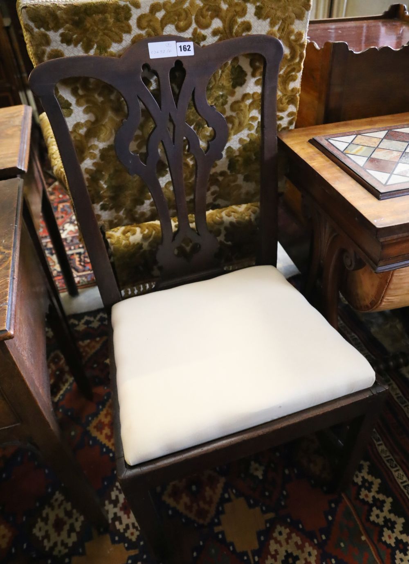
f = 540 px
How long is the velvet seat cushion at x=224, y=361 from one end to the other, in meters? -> 0.415 meters
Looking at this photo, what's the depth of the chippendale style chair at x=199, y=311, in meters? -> 1.087 meters
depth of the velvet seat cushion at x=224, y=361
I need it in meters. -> 0.987 meters
